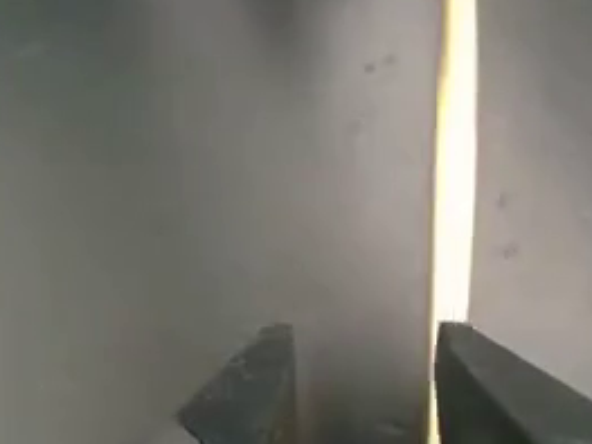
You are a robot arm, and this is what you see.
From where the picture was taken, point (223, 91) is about sixteen centimetres away.
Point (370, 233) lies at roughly fifteen centimetres from the camera.
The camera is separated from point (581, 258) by fifteen centimetres.
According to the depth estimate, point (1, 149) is sixteen centimetres from the camera.
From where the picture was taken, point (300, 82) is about sixteen centimetres away.
